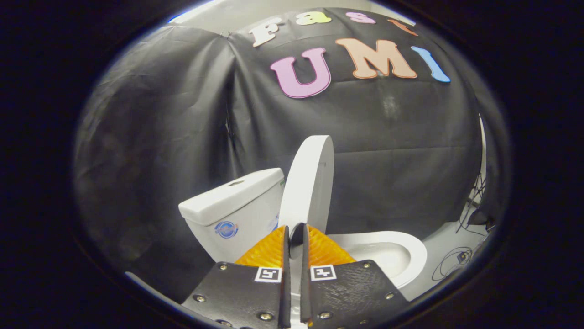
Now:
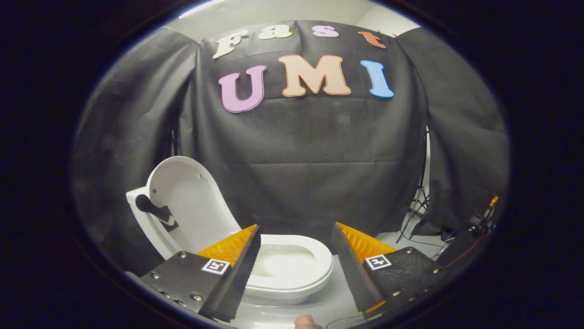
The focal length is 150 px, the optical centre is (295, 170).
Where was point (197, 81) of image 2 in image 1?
[243, 70]
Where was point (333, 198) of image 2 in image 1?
[415, 187]
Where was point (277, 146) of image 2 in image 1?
[358, 132]
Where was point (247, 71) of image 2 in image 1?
[303, 54]
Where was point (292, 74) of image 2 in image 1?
[356, 56]
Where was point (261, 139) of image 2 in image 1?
[338, 125]
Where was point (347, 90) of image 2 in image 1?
[414, 74]
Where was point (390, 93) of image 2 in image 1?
[447, 78]
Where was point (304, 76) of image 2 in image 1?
[369, 58]
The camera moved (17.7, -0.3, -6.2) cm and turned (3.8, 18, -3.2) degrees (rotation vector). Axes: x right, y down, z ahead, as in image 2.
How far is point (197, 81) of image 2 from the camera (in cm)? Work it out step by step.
In image 1: (243, 70)
Lens distortion: too large to triangulate
Depth ≈ 68.8 cm
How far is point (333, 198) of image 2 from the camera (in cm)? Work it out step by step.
In image 1: (415, 187)
Lens distortion: too large to triangulate
Depth ≈ 75.6 cm
